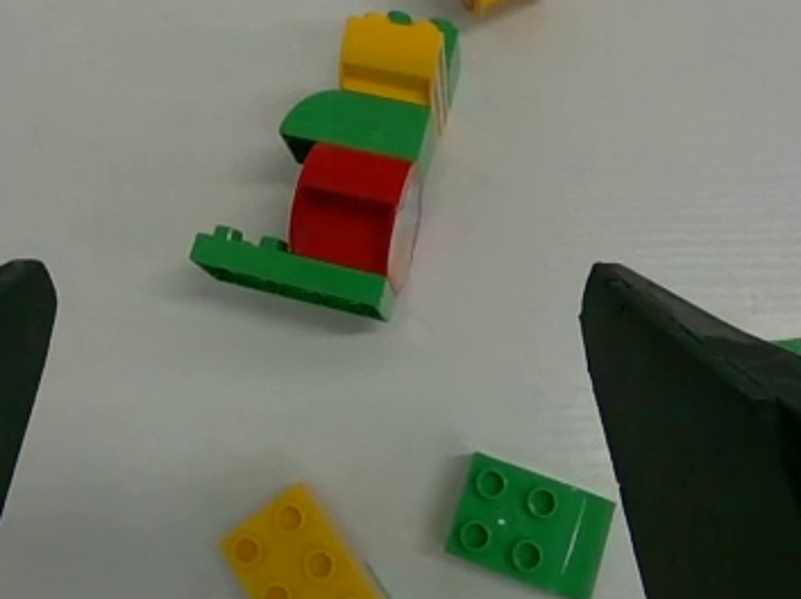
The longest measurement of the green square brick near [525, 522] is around 4.6 cm.
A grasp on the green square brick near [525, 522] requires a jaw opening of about 3.1 cm.
